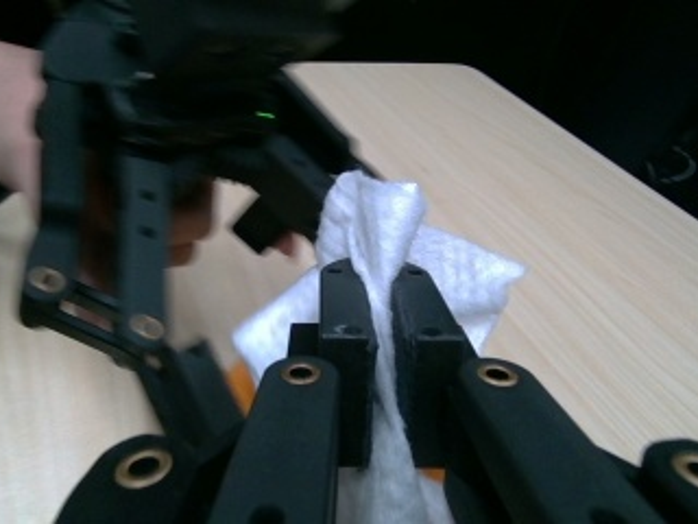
So how far away from us is the crumpled white wipe at (384, 232) in this picture? I need it in cm. No need to be exact. Number only. Answer: 10
what is distance of the spot at (273, 64) to the camera
I need it in cm. No need to be exact. Number only. Answer: 14
I want to know how far the crumpled white wipe at (384, 232) is from the spot at (234, 153). I need it in cm. No need to be exact. Number only. Answer: 7
